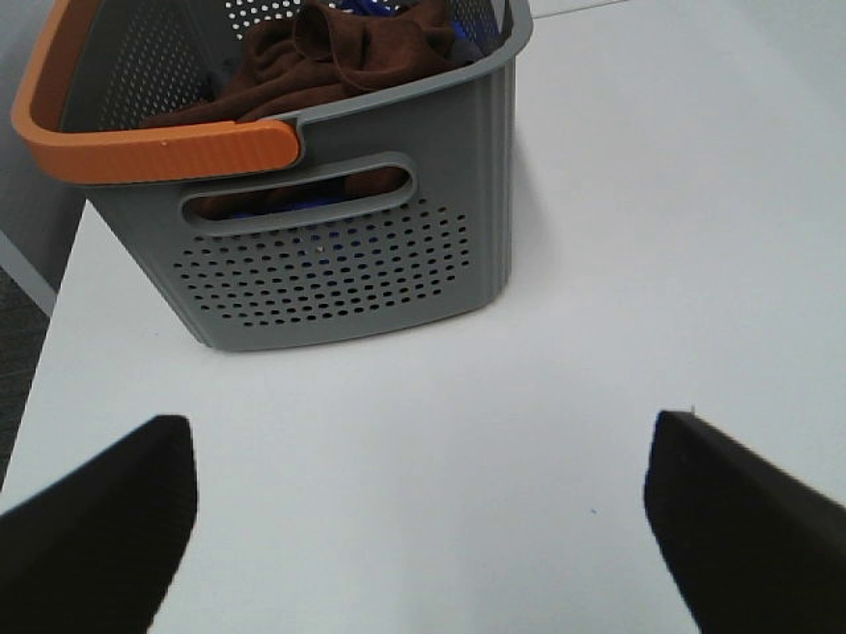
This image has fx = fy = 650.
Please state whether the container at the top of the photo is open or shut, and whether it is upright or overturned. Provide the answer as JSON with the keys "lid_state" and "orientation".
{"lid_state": "open", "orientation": "upright"}
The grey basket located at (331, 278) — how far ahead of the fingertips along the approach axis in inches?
Estimated 10.4 inches.
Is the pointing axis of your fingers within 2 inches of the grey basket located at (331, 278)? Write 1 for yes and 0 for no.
0
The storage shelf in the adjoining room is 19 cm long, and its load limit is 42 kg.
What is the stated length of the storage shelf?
19 cm
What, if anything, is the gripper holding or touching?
The gripper does not appear to be holding or touching anything.
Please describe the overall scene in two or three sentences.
A grey perforated plastic basket with an orange section on its rim stands on a plain white surface. Dark brown fabric and some blue material are visible inside it. The rest of the white surface is largely bare, and two dark shapes extend into view from the lower corners.
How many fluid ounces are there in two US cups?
16 US fluid ounces
